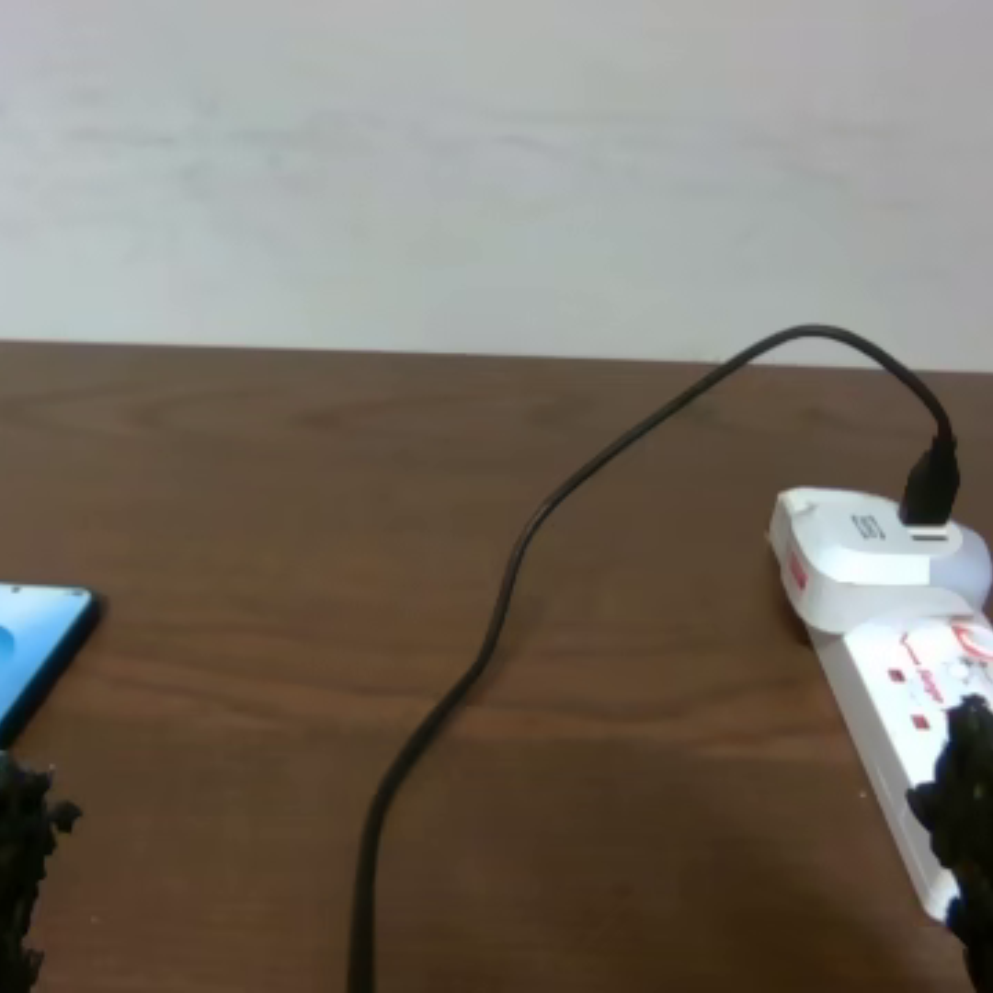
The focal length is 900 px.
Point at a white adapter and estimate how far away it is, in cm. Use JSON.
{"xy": [886, 580], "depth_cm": 31.6}
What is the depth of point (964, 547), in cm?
31.8
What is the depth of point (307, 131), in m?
0.543
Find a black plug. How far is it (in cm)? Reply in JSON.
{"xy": [928, 497], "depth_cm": 33.0}
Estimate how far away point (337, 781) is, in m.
0.303
